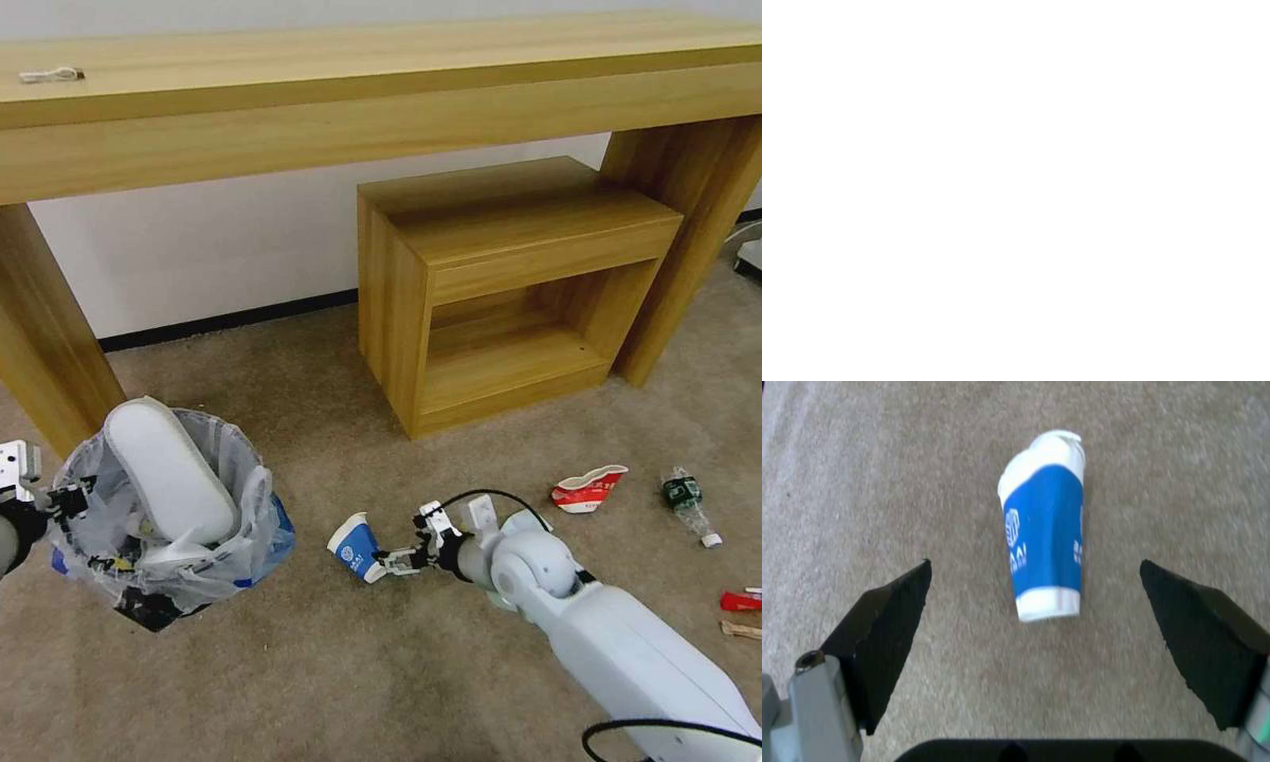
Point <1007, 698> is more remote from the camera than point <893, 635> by 6.7 in.
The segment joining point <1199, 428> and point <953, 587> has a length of 11.8 in.
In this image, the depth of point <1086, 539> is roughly 10.9 in.
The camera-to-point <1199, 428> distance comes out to 10.6 in.
